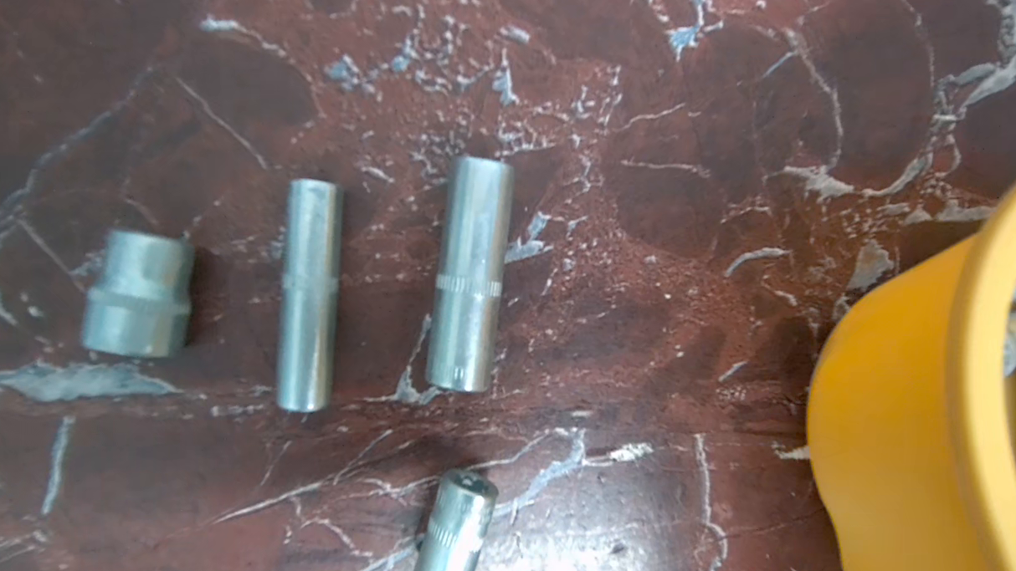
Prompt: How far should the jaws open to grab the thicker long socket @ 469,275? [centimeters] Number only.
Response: 1.5

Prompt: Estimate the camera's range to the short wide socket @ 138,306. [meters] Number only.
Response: 0.111

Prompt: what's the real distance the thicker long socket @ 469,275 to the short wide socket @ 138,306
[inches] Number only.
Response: 2.6

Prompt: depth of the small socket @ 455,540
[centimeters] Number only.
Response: 12.7

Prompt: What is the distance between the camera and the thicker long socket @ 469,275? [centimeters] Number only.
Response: 12.3

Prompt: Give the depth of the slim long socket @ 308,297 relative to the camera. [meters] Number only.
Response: 0.121

